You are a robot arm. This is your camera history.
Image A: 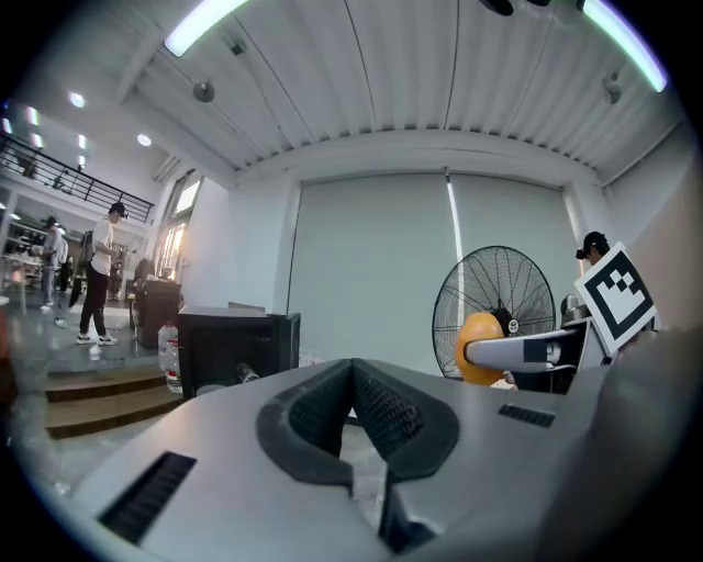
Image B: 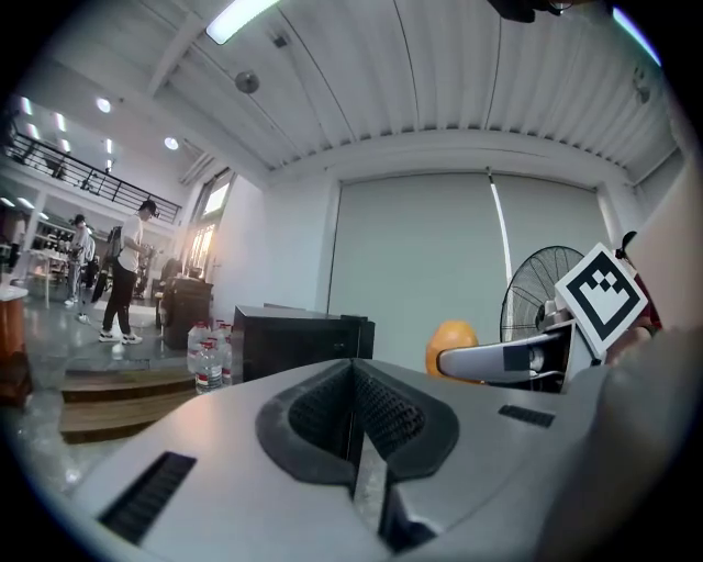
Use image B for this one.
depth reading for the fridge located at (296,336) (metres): 0.47
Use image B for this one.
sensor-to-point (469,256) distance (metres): 1.44
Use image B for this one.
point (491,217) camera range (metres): 1.39
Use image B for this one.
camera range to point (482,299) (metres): 1.34
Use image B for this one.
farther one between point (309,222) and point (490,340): point (309,222)
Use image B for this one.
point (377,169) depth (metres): 1.85
